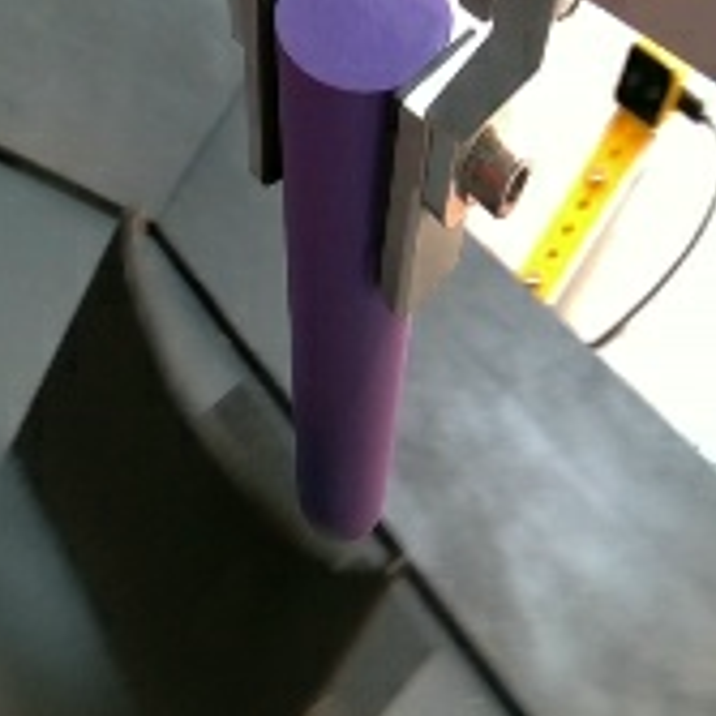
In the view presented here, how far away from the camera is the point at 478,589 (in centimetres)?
38.5

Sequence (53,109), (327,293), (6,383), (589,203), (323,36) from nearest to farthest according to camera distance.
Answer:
(323,36) < (327,293) < (6,383) < (53,109) < (589,203)

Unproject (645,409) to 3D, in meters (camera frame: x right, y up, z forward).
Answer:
(0.193, -0.026, 0.469)

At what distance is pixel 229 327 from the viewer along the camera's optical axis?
18.06 inches

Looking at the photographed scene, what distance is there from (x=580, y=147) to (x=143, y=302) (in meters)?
0.510

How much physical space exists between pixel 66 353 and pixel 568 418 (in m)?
0.340

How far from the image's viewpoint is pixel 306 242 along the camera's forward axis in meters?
0.143

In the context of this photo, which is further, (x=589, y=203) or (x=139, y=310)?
(x=589, y=203)

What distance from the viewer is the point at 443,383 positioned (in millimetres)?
457

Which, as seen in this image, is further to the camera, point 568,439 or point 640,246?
point 640,246

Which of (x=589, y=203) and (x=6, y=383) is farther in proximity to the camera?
(x=589, y=203)

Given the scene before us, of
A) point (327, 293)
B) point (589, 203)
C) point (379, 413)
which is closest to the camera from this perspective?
point (327, 293)

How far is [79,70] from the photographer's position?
436 mm

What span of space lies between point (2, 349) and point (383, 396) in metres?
0.165

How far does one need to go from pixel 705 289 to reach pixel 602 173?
0.107 metres

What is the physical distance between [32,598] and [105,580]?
2.0 centimetres

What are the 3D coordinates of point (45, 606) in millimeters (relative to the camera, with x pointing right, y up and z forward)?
(-88, -52, 182)

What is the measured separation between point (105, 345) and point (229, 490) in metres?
0.058

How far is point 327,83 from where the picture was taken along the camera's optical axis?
114mm

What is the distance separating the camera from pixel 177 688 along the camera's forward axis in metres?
0.178

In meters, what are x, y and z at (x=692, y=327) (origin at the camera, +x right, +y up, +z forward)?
(0.267, 0.018, 0.558)

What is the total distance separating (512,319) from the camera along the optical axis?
496 mm

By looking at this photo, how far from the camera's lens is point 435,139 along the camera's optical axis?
4.27 inches
